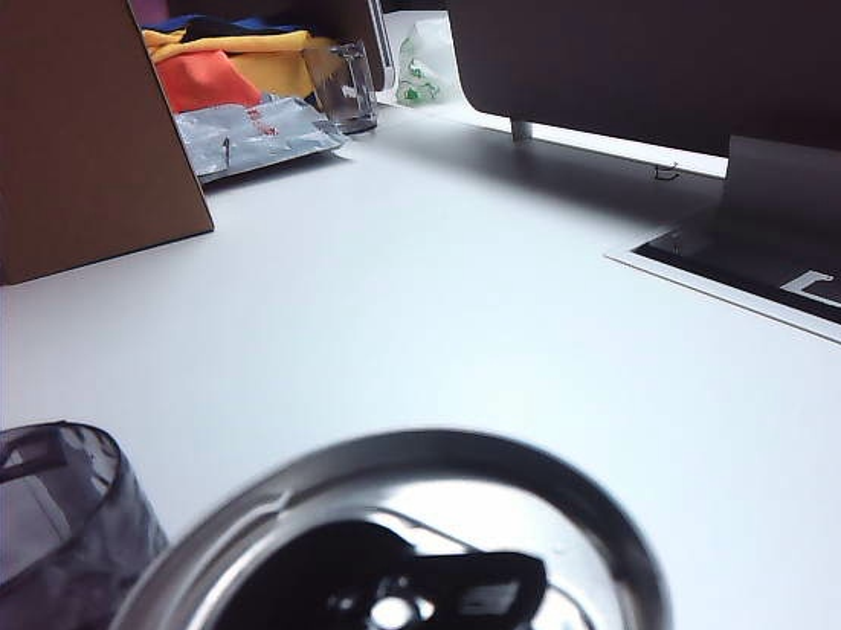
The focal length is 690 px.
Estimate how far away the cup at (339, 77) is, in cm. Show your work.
Actual span ~ 10.6 cm
Edges: (332, 47), (353, 133)
Apparent span = sqrt((353 - 332)**2 + (133 - 47)**2) = 89 px
Depth = focal length * actual span / apparent span = 690 * 10.6 / 89 = 82.2 cm
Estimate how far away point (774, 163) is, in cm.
45.0
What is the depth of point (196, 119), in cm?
82.6
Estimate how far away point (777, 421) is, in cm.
30.2
